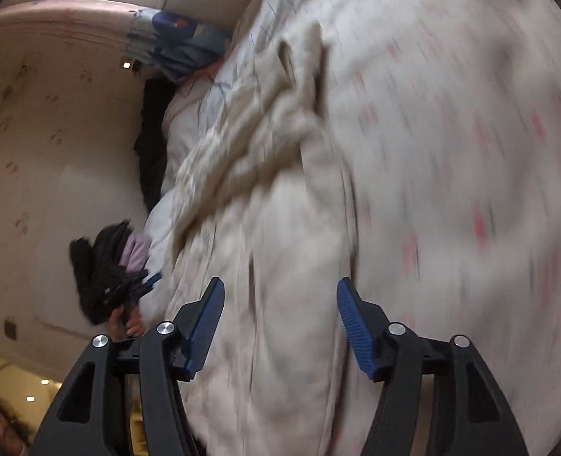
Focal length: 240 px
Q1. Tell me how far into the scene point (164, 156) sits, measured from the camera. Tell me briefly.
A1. Somewhere near 954 mm.

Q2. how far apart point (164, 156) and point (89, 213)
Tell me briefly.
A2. I get 499 mm.

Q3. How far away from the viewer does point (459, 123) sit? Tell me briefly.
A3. Somewhere near 82 mm.

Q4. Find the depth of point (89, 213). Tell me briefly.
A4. 902 mm, roughly.

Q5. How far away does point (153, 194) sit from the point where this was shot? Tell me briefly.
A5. About 950 mm.

